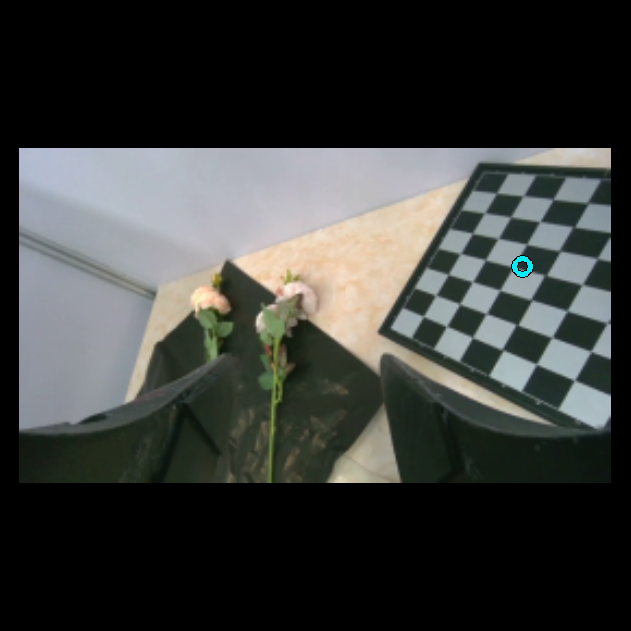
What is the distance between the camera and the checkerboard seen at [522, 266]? 15 in.
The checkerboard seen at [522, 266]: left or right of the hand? Right.
